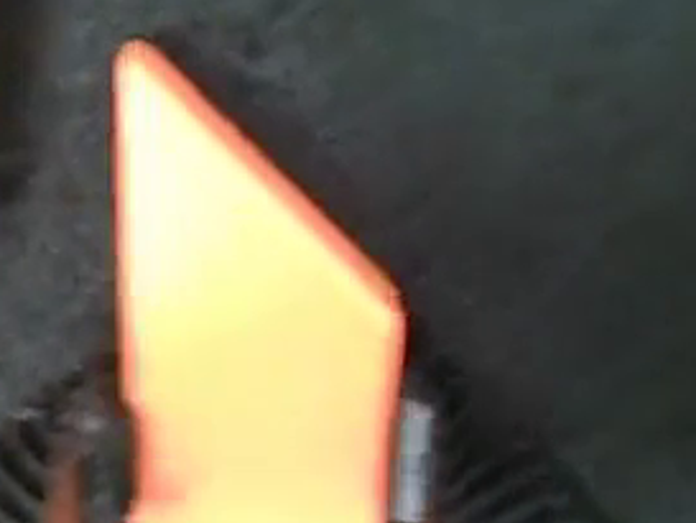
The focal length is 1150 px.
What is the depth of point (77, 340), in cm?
11.7
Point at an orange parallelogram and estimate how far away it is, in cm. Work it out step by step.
Position in the image: (246, 284)
Endpoints: (119, 379), (404, 372)
Apparent span = sqrt((404 - 119)^2 + (379 - 372)^2) = 285 px
Physical span: about 2.8 cm
Depth = focal length * physical span / apparent span = 1150 * 2.8 / 285 = 11.3 cm
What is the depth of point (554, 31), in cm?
10.3
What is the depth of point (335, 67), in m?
0.105
